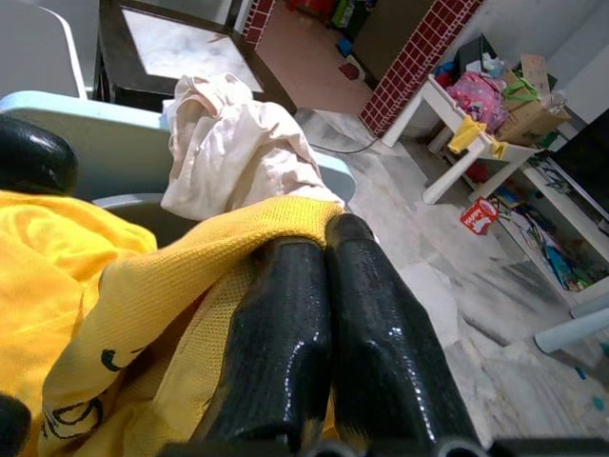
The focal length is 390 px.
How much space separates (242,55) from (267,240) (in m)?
1.06

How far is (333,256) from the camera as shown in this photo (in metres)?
0.08

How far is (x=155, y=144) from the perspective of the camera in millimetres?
382

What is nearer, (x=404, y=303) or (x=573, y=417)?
(x=404, y=303)

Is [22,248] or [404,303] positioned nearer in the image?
[404,303]

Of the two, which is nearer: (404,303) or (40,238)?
(404,303)

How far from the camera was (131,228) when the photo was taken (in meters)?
0.33

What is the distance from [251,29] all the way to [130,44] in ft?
1.69

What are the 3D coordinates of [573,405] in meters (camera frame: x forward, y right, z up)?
(1.366, 0.956, -0.634)

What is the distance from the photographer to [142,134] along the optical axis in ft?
1.22

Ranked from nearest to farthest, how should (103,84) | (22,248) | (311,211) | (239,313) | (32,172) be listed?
(239,313) → (311,211) → (32,172) → (22,248) → (103,84)

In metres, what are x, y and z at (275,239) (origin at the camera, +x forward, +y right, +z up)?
(0.081, -0.006, -0.003)

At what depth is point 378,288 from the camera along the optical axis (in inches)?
2.55

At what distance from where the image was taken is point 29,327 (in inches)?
8.82

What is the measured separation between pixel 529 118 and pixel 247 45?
1196 millimetres

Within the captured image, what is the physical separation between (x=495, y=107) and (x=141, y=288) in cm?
179.8

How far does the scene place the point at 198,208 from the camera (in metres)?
0.38

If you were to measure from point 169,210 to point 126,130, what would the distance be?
0.09 m

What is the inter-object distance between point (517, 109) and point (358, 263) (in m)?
1.83

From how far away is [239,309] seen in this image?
6.5 centimetres

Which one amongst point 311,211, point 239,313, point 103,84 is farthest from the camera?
point 103,84

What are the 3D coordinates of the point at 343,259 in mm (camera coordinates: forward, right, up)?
(74, 8, -6)

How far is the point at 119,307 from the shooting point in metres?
0.10
